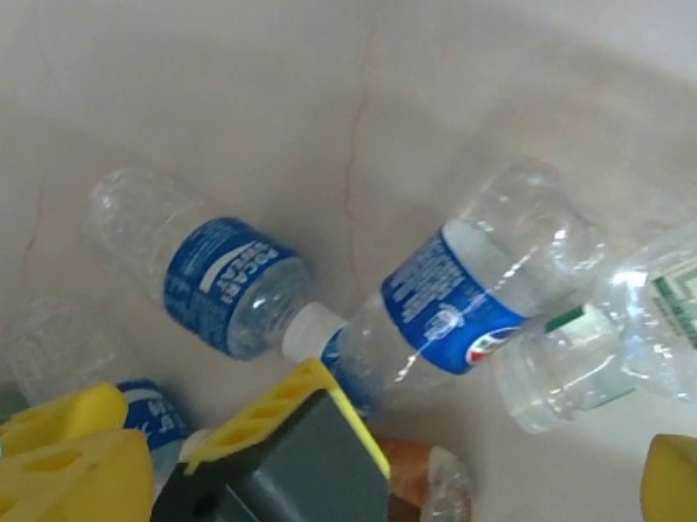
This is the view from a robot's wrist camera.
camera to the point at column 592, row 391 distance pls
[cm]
~25.0 cm
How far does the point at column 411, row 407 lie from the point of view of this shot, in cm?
~33.5 cm
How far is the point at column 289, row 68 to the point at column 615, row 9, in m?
~0.174 m
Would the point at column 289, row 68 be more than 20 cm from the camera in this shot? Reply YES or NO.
YES
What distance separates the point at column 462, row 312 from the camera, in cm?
~26.0 cm
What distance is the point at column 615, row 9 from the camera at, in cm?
~27.8 cm
